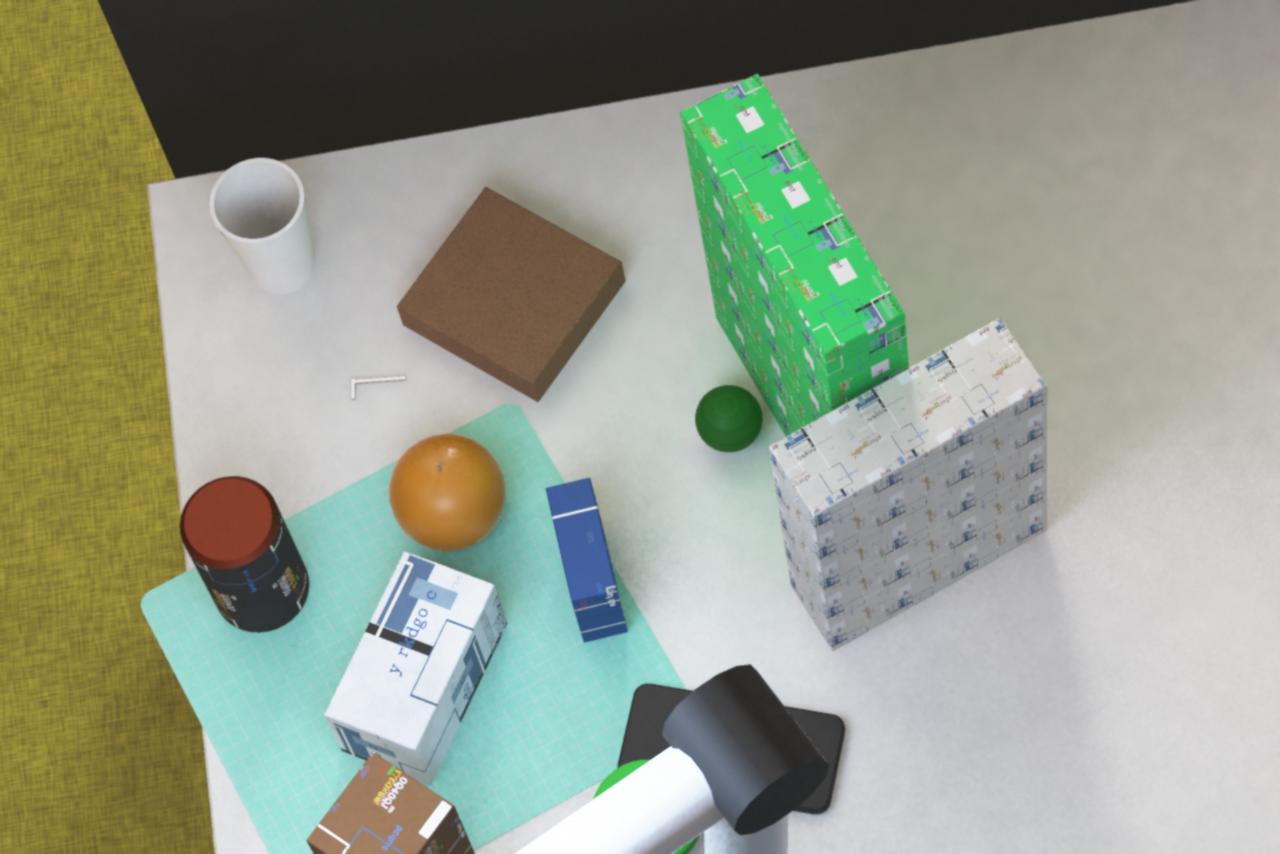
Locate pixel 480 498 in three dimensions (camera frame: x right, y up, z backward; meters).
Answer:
(-0.107, -0.048, -2.533)

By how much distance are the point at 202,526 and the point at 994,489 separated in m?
0.516

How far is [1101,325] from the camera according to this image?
261.1 cm

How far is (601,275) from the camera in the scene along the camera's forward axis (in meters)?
2.628

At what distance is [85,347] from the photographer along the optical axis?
3.398 meters

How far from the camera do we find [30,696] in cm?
326.2

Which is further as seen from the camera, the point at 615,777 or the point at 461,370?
the point at 461,370

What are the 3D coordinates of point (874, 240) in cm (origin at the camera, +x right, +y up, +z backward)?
(16.4, 13.1, -265.5)

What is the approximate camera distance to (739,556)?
2.565 meters

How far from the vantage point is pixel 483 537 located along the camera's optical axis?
2.560 m

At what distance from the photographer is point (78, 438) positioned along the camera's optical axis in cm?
336.1

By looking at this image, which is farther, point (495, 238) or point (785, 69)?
point (785, 69)

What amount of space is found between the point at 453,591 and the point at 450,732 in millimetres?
97

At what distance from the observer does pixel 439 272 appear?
2641 millimetres

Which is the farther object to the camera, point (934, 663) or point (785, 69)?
point (785, 69)

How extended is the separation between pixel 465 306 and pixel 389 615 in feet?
0.824

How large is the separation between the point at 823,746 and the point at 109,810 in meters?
0.924
